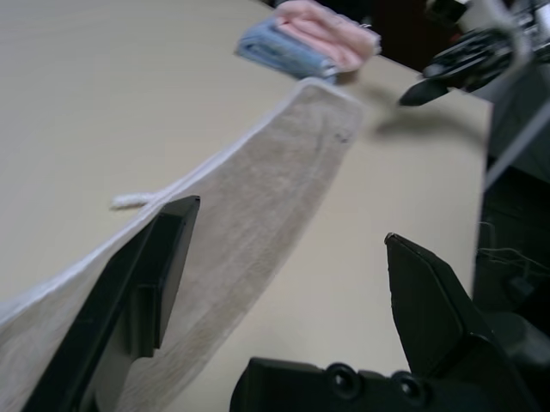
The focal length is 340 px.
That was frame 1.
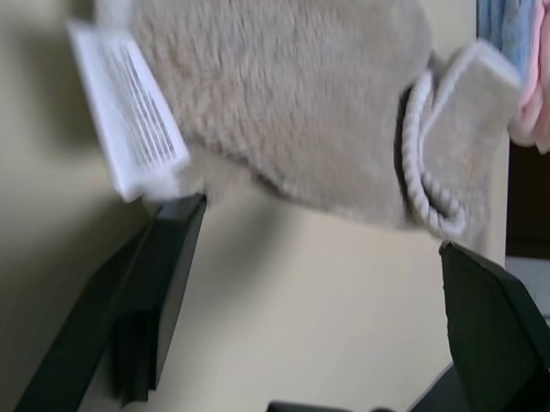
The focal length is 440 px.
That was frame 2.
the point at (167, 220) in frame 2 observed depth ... 10.8 cm
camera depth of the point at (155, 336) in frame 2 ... 8.7 cm
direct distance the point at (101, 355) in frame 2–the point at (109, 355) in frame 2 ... 0.4 cm
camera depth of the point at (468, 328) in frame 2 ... 10.9 cm
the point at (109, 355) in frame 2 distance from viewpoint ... 8.0 cm
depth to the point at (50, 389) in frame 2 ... 6.8 cm
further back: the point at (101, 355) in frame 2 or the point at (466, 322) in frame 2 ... the point at (466, 322) in frame 2
